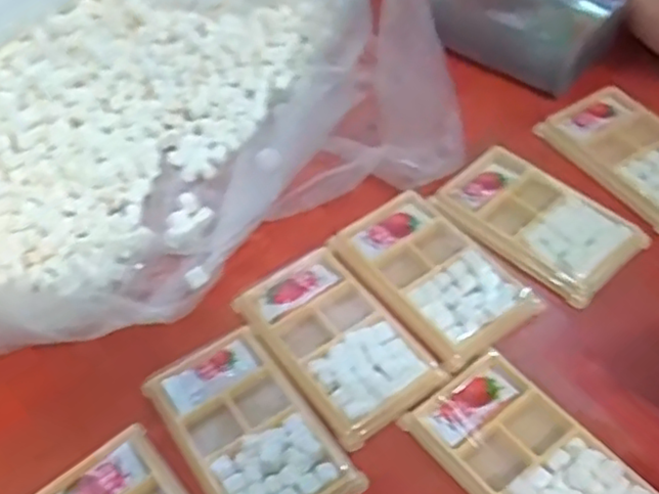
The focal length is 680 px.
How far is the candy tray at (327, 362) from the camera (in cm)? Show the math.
Endpoints: (283, 267), (400, 415)
Actual span ≈ 12.3 cm
Span in the image = √((400 − 283)² + (415 − 267)²) = 189 px
Depth = focal length × actual span / span in the image = 680 × 12.3 / 189 = 44.3 cm
